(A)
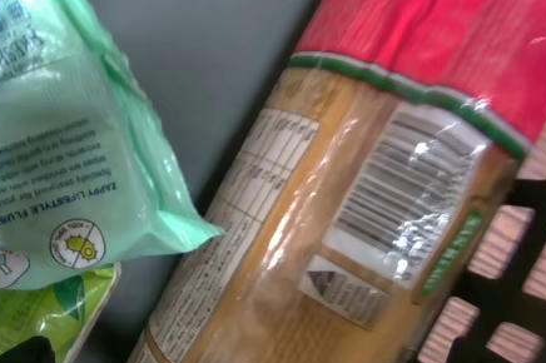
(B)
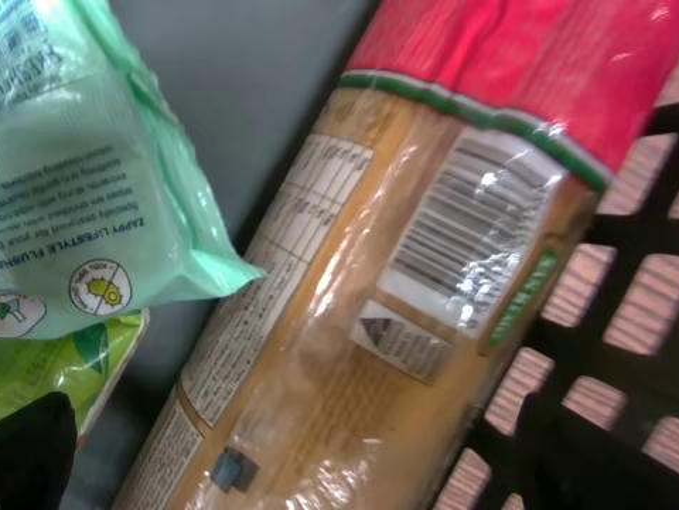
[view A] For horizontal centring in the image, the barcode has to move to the left.
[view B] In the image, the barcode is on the right.
